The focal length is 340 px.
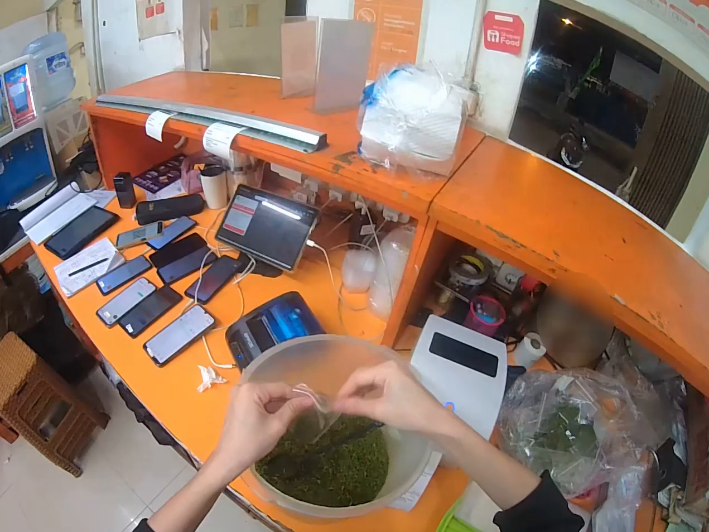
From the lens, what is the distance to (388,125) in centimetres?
45.8

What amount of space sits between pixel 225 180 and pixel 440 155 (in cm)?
81.1

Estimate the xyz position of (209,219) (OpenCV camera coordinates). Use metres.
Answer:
(-0.464, -0.158, 1.035)

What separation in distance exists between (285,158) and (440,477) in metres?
0.65

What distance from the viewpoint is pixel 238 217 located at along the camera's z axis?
2.844 feet

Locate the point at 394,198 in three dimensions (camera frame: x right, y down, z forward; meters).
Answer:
(0.058, -0.096, 0.484)

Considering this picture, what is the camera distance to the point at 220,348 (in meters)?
0.67

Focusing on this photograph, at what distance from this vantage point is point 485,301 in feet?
2.53

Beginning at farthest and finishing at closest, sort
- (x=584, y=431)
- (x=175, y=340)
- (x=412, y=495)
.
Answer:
(x=175, y=340), (x=584, y=431), (x=412, y=495)

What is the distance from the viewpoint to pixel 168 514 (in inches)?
9.39

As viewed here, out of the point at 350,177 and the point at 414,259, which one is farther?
the point at 414,259

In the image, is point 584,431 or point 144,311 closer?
point 584,431

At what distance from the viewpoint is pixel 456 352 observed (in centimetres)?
56.1

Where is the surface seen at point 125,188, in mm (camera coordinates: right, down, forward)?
(-813, -300, 1015)

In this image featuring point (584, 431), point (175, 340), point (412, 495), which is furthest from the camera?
point (175, 340)

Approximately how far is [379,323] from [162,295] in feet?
1.78

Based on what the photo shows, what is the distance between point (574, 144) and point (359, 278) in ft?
16.94

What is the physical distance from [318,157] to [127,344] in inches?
22.57

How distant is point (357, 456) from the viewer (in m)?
0.49

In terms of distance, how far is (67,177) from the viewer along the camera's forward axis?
1.16m

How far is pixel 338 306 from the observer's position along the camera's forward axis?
83.2cm

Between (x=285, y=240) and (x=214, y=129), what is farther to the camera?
(x=285, y=240)

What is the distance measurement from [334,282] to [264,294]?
179mm
